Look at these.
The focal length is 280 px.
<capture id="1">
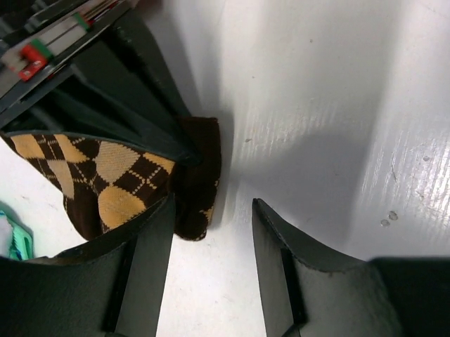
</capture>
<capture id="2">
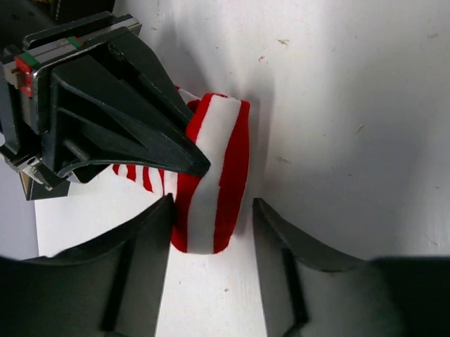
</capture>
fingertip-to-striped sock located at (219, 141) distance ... 0.035 meters.
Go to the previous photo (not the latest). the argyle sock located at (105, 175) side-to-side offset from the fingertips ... Left 0.083 meters.
